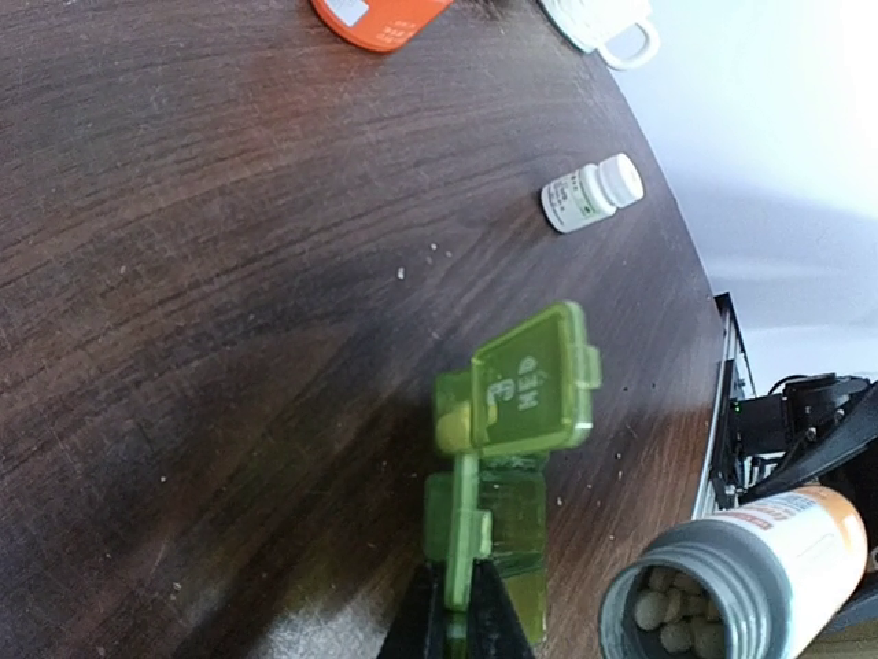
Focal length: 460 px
If the image were flipped so that up becomes down, which side of the small white bottle seen at (586,195) would the orange bottle seen at (379,26) be on, left or right?
A: right B: left
B: left
Which side of the small white bottle seen at (586,195) would I tap, right or left as seen in the image, to move it closer to the orange bottle seen at (379,26)?
A: right B: left
A: right
